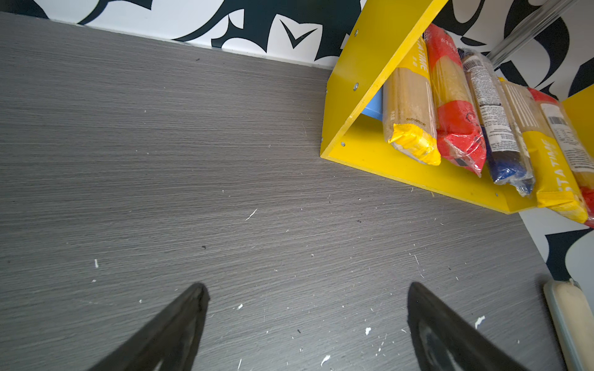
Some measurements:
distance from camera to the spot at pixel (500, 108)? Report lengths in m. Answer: 0.343 m
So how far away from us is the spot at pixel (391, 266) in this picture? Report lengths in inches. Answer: 14.3 in
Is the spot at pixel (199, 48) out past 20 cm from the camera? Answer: yes
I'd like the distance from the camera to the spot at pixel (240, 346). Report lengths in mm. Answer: 258 mm
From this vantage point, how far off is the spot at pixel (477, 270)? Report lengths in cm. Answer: 42.2 cm
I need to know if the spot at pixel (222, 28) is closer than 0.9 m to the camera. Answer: yes
